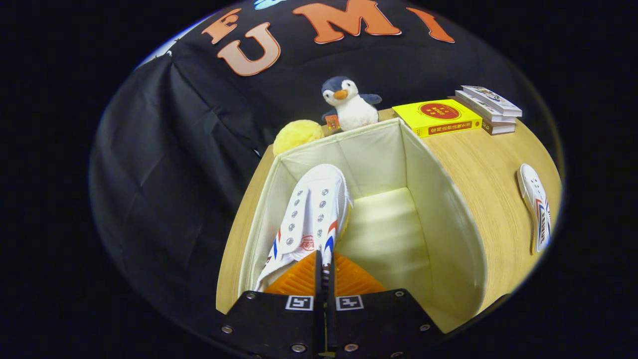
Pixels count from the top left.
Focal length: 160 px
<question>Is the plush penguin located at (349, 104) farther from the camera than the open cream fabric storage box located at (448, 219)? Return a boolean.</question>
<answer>True</answer>
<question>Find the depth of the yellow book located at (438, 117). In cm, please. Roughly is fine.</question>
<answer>36 centimetres</answer>
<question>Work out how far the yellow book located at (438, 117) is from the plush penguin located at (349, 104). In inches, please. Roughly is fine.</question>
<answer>11 inches</answer>
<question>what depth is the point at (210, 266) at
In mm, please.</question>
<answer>611 millimetres</answer>
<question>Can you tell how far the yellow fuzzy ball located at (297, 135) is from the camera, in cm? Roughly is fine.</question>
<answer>43 centimetres</answer>
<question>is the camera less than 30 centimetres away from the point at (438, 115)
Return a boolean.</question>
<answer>False</answer>
